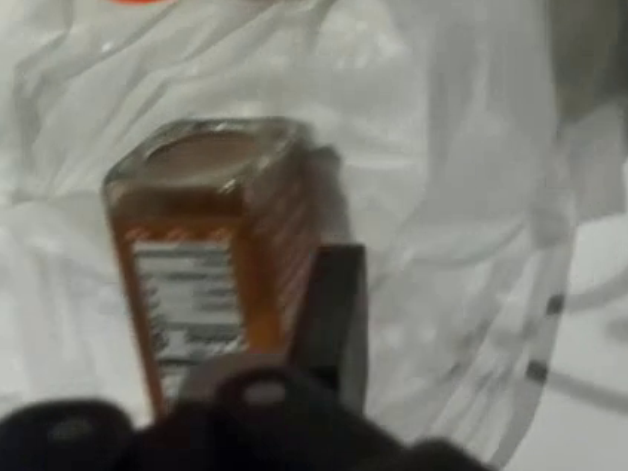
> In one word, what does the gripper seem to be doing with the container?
grasping
> Camera-wise, the surface at (395,124) or the surface at (431,43), which is closer? Return JSON.
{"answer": "surface at (431,43)"}
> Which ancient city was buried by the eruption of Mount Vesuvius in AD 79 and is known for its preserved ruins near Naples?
Pompeii
> Work out how far the brown jar near (192,291) is from the camera's viewpoint. Measure in centimetres. A rough figure will do. Return JSON.
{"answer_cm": 29}
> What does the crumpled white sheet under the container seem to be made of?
It seems to be made of thin plastic, like a bag.
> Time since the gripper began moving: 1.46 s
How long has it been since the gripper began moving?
It has been 1.46 seconds since the gripper began moving.
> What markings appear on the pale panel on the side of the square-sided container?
dark, blurry lines of print
